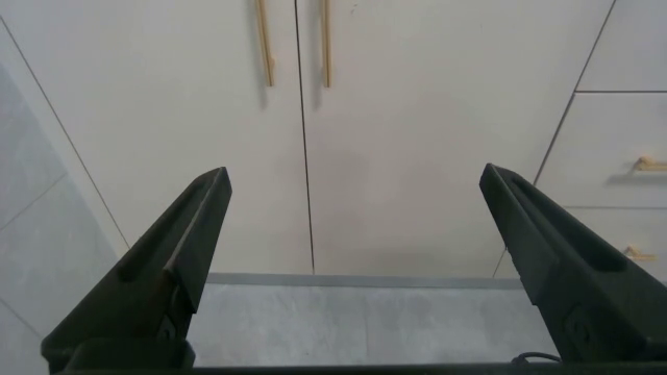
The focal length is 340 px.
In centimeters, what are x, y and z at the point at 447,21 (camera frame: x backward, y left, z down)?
(-42.1, -14.7, -21.6)

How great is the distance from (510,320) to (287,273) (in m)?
0.53

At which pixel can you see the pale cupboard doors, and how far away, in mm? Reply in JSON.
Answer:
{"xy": [418, 124], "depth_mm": 508}

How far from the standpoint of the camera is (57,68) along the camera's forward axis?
469 millimetres

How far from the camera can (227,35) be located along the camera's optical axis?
1.430 feet

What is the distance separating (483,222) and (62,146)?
2.396ft

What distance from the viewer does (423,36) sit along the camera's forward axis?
0.43 meters

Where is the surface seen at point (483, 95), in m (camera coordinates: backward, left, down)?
(-0.479, -0.218, -0.140)

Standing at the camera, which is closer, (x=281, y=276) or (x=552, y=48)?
(x=552, y=48)

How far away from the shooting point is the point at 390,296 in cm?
82.6

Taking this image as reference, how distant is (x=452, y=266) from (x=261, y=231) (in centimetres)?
40.3

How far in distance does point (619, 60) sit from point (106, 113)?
28.97 inches

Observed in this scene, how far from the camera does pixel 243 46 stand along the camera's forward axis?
44.3 cm

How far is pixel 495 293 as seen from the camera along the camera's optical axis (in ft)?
2.73

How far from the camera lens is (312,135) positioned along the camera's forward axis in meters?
0.52

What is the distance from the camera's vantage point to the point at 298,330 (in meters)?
0.77

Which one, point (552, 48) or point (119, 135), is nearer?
point (552, 48)

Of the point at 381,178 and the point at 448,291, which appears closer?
the point at 381,178
